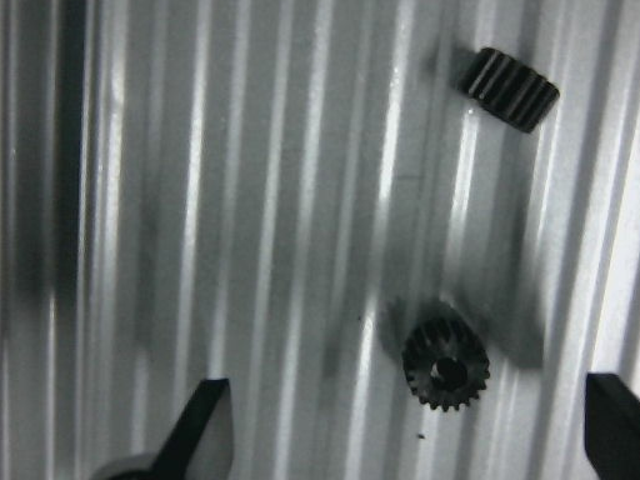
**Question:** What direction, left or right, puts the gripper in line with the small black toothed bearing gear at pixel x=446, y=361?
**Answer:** Right.

